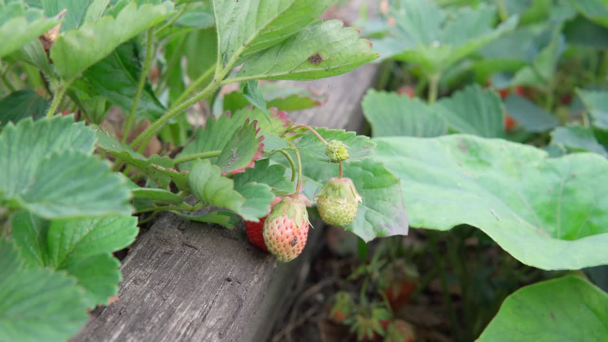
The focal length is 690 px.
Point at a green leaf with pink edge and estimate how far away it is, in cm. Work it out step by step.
Pixel: (228, 131)
Opposite edges: (177, 157), (284, 116)
Span in the image = √((284 - 177)² + (157 - 116)²) = 115 px
True span ≈ 5.1 cm
Depth = focal length × true span / span in the image = 690 × 5.1 / 115 = 30.6 cm
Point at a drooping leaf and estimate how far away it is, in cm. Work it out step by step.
Pixel: (310, 54)
Opposite edges: (234, 76), (368, 42)
Span in the image = √((368 - 234)² + (76 - 42)²) = 138 px
True span ≈ 5.5 cm
Depth = focal length × true span / span in the image = 690 × 5.5 / 138 = 27.5 cm
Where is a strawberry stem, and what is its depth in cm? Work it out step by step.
Pixel: (299, 170)
Opposite edges: (292, 142), (297, 197)
Span in the image = √((297 - 292)² + (197 - 142)²) = 55 px
True span ≈ 2.3 cm
Depth = focal length × true span / span in the image = 690 × 2.3 / 55 = 28.9 cm
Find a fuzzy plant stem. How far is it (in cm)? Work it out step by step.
Pixel: (140, 86)
Opposite edges: (123, 144), (151, 28)
Span in the image = √((151 - 123)² + (144 - 28)²) = 119 px
True span ≈ 5.4 cm
Depth = focal length × true span / span in the image = 690 × 5.4 / 119 = 31.3 cm
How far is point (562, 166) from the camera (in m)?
0.363
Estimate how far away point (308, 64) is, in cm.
28.0
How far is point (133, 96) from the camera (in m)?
0.324
